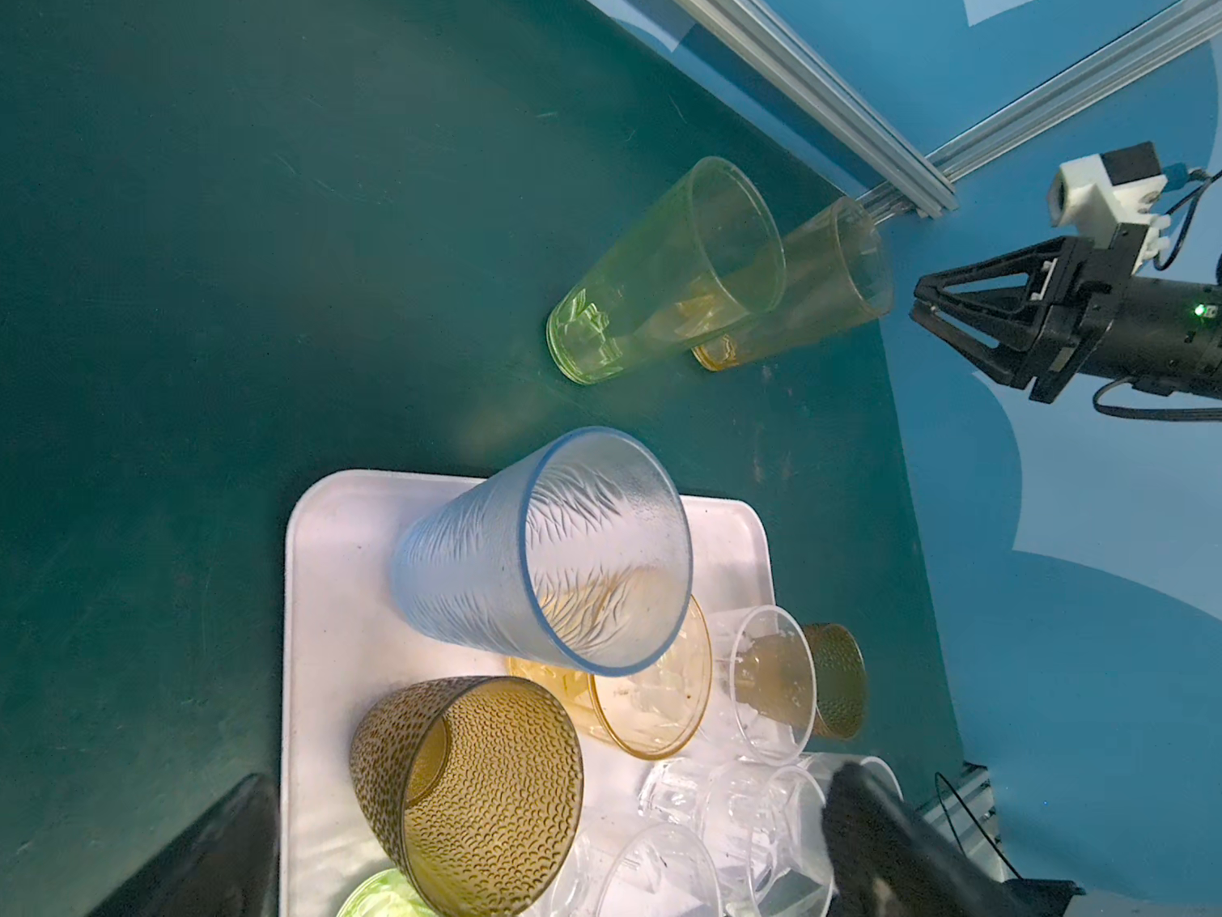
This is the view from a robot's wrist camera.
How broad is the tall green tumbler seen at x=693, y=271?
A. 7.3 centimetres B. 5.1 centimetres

A

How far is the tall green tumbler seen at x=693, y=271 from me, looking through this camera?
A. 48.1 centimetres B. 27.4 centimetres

B

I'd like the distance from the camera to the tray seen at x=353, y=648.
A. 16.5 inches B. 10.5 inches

B

